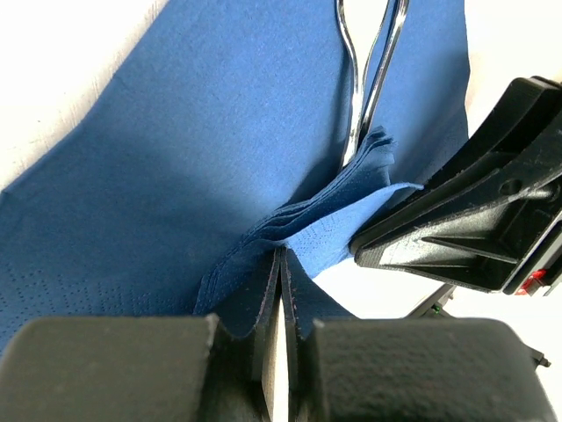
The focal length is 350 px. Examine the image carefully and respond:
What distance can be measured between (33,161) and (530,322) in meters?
0.856

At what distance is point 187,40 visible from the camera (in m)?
0.077

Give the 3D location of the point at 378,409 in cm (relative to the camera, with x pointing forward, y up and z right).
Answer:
(2.9, -1.6, 0.8)

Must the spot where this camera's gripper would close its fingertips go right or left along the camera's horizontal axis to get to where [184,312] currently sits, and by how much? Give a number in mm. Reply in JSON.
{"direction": "left", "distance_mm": 36}

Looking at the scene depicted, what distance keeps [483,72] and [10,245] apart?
231mm

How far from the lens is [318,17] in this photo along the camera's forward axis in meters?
0.097

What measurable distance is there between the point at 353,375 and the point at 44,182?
0.074 metres

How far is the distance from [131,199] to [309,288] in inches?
2.11

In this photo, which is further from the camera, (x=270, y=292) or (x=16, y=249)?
(x=270, y=292)

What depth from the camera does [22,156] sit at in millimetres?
70

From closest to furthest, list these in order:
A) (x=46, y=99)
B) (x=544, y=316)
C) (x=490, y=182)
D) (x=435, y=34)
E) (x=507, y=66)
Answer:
(x=46, y=99) → (x=435, y=34) → (x=490, y=182) → (x=507, y=66) → (x=544, y=316)

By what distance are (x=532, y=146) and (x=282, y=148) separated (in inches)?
4.89

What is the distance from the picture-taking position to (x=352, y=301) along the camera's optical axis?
10.98 inches

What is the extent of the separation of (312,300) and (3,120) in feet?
0.250

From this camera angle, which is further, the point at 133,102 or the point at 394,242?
the point at 394,242

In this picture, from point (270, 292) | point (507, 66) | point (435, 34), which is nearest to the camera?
point (270, 292)

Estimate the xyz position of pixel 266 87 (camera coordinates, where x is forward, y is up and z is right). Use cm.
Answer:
(9.9, 3.7, -0.5)

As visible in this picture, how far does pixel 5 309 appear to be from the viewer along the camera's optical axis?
0.270 feet

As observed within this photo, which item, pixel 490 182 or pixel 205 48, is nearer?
pixel 205 48

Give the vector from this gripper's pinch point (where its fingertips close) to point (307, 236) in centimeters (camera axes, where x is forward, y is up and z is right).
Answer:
(0.1, 0.9, 1.2)

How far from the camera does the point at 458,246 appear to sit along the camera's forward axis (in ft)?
0.580

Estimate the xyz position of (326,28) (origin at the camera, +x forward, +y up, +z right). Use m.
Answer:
(0.101, 0.055, 0.013)

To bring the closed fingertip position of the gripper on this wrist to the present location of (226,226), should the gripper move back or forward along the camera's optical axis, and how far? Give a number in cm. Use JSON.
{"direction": "back", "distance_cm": 3.1}

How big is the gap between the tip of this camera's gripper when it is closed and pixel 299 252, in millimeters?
11

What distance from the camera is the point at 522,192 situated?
0.154 metres

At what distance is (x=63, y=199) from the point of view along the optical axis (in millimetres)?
77

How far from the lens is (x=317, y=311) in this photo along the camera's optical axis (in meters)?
0.081
